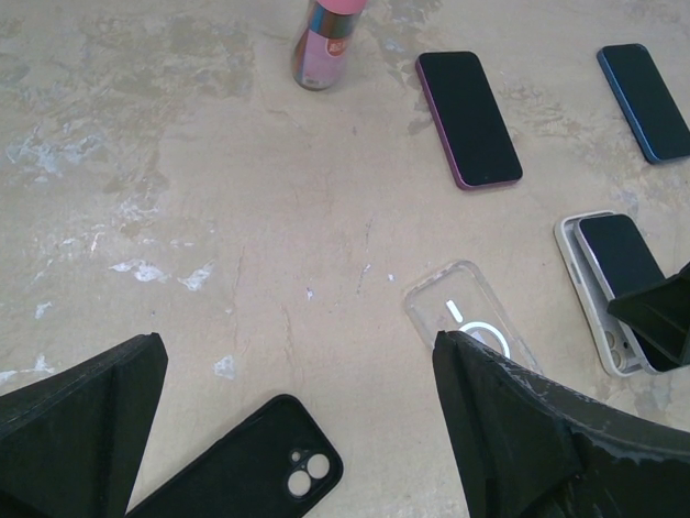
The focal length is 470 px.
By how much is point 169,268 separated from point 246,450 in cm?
14.2

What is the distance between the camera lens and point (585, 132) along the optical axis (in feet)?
1.647

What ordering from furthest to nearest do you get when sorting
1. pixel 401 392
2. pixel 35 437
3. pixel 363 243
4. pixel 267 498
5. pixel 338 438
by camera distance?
pixel 363 243
pixel 401 392
pixel 338 438
pixel 267 498
pixel 35 437

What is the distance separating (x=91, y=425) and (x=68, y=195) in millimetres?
300

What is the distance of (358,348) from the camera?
0.372 m

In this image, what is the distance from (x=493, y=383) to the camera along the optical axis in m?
0.104

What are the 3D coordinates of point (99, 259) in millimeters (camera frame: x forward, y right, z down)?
(336, -179, 0)

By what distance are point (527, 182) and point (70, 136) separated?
1.325ft

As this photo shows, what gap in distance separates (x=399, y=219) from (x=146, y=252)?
0.683 ft

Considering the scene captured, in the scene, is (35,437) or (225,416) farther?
(225,416)

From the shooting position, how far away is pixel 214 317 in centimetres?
34.7

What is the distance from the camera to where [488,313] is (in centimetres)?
41.1

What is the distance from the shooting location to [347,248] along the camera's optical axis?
0.392m

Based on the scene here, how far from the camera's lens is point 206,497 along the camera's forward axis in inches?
12.12

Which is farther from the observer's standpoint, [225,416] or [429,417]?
[429,417]

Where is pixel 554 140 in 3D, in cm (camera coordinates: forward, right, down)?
(48.7, 21.2, -12.0)

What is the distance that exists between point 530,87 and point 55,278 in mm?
475

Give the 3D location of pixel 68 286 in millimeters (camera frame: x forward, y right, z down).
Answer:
(325, -196, 20)

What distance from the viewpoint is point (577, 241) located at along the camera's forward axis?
45.1 cm

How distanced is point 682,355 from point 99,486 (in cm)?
38.0

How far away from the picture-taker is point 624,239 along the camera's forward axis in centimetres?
45.1

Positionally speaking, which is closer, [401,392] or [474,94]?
[401,392]

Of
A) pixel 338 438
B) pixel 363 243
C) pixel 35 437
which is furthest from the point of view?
pixel 363 243
